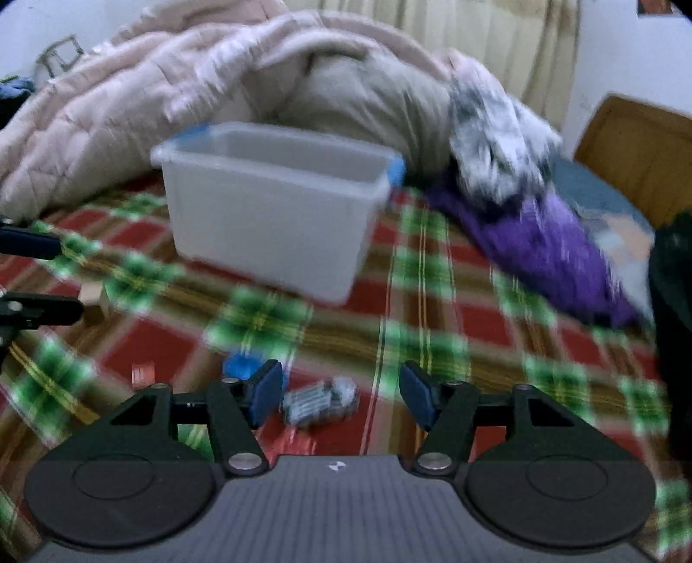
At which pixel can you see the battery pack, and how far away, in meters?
(322, 401), 0.223 meters

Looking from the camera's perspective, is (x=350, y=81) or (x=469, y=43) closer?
(x=350, y=81)

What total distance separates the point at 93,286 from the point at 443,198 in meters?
0.587

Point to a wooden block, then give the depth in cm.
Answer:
(93,295), 26.2 cm

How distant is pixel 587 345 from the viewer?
0.335 m

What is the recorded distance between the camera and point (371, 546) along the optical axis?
36 millimetres

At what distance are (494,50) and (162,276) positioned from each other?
80.13 inches

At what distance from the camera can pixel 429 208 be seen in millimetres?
594

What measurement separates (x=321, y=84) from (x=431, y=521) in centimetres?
63.6

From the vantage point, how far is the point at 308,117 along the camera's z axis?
0.560m

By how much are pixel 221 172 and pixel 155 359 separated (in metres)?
0.183

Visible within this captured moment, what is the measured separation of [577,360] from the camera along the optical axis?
1.023ft

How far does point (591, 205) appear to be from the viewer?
656 millimetres

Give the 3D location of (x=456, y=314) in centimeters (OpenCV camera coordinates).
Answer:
(13.1, 2.7, 35.4)

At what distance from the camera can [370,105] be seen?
1.711 ft

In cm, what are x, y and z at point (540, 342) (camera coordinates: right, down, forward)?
(23.8, 6.2, 33.0)

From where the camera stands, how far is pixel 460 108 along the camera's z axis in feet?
1.733

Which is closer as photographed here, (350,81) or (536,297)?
(536,297)
